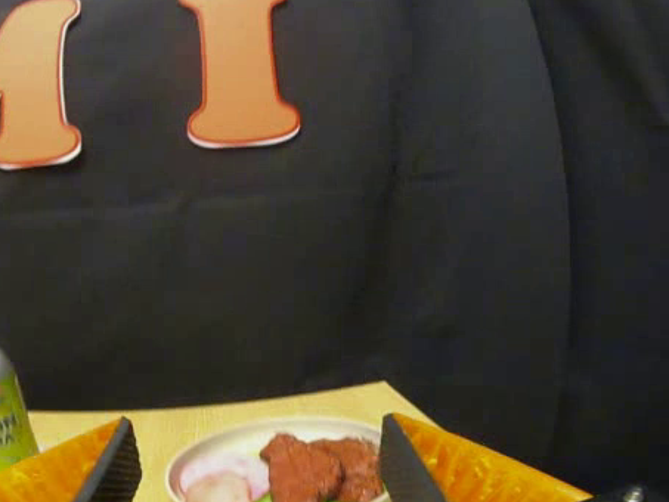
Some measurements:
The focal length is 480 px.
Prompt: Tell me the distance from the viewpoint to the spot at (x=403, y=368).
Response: Approx. 74.0 cm

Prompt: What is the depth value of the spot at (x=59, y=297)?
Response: Approx. 60.7 cm

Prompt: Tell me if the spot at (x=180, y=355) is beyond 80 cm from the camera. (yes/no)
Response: No

